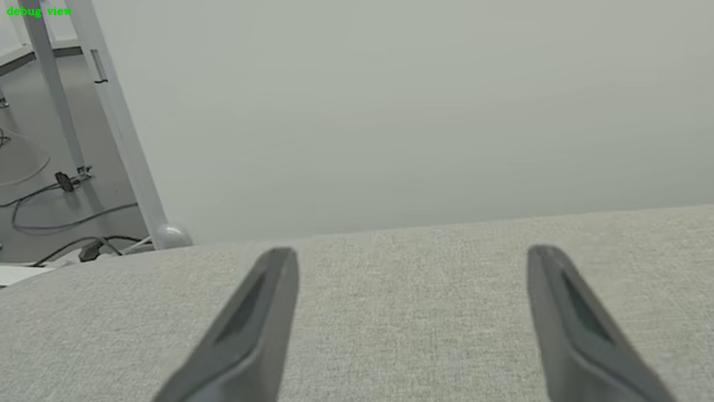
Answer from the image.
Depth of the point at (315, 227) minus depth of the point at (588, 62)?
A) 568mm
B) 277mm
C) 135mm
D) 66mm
C)

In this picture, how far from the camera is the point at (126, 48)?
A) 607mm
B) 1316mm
A)

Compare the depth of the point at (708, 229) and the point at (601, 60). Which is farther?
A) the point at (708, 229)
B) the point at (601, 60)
B)

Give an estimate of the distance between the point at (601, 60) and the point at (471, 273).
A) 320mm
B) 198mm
A)

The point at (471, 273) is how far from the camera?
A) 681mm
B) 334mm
B)

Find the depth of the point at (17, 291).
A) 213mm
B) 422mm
B)

